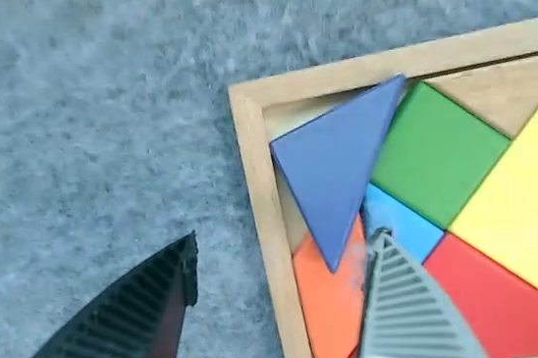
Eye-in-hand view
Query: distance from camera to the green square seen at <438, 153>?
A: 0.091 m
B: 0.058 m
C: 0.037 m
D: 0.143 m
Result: D: 0.143 m
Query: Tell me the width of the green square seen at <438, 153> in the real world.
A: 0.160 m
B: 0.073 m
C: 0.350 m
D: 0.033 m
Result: D: 0.033 m
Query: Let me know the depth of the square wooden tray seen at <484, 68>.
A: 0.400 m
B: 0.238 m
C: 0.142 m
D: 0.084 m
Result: C: 0.142 m
